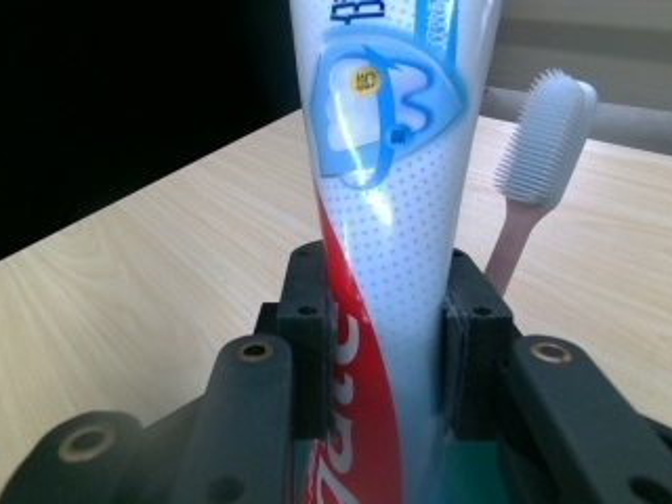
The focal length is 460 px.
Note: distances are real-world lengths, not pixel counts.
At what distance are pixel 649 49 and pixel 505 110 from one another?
1.354 ft

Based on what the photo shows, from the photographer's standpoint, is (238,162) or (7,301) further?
(238,162)

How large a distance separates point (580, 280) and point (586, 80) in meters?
1.196

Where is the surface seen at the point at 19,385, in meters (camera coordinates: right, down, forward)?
(-0.187, 0.079, 0.268)

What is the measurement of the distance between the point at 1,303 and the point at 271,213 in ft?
0.692

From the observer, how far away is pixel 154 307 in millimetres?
302

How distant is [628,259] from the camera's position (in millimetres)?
266

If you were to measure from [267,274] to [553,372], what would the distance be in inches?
10.11

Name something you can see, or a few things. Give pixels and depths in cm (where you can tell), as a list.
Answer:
- toothpaste tube [393,158]: 6.7 cm
- toothbrush [538,166]

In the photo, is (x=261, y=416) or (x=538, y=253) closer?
(x=261, y=416)

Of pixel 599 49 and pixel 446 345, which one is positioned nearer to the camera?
pixel 446 345

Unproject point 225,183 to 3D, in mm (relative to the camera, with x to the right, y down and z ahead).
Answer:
(-101, -63, 419)

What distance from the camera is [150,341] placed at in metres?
0.279

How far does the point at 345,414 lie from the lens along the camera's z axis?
82 millimetres

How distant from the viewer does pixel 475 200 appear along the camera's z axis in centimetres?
33.6

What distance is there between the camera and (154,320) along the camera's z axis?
11.52 inches

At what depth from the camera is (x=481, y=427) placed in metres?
0.077

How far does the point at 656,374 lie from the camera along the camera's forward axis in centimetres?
20.8
